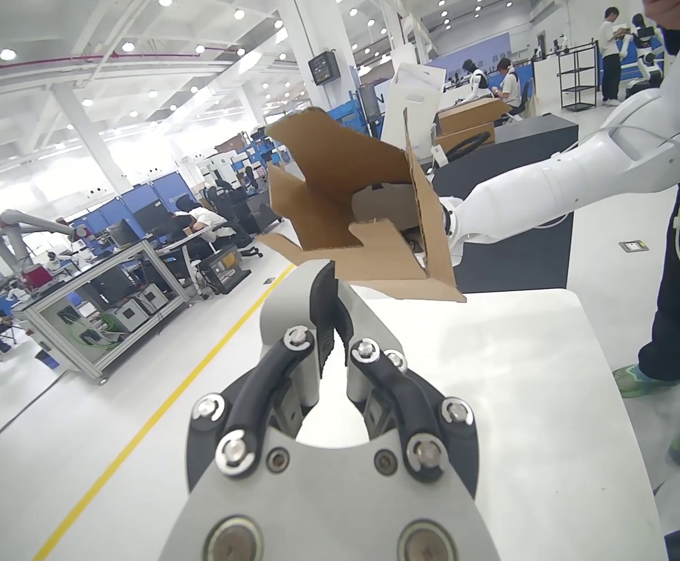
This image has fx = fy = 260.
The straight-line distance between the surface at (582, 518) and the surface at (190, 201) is 461 cm.
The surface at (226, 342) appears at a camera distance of 210 cm.
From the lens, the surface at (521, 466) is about 32 cm away.
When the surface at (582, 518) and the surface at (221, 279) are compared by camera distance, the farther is the surface at (221, 279).
